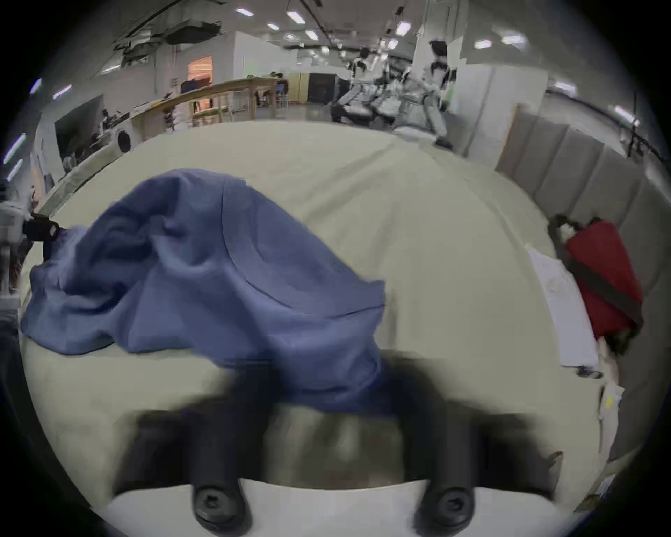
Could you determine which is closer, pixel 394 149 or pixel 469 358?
pixel 469 358

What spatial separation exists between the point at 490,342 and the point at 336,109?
12.085 ft

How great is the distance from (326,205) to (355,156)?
0.703 feet

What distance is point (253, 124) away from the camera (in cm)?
59.9

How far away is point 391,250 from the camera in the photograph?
0.600 feet

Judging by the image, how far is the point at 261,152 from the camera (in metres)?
0.342

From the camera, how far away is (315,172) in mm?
285

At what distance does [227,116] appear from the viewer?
6.929 ft

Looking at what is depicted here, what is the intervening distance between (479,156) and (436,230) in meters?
2.901

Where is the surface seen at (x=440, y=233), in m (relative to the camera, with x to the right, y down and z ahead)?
(0.125, -0.043, 0.213)

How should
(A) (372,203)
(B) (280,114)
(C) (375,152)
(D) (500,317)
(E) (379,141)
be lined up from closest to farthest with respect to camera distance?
(D) (500,317)
(A) (372,203)
(C) (375,152)
(E) (379,141)
(B) (280,114)

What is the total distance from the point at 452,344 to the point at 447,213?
0.195m

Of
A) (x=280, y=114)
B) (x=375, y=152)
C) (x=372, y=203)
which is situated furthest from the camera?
(x=280, y=114)

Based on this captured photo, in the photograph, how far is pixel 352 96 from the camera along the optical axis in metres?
2.490

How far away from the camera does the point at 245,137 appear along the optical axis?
0.440m

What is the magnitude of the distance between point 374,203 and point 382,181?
3.17 inches

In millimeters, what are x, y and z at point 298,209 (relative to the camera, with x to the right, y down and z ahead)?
(-41, -66, 211)

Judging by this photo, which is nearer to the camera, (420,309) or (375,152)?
(420,309)

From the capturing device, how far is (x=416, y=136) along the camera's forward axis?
166.2cm

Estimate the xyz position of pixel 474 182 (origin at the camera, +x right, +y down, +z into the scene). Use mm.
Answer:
(351, -219, 393)

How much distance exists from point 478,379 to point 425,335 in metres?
0.057

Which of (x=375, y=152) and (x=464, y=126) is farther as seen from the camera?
(x=464, y=126)

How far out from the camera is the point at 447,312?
14.3cm
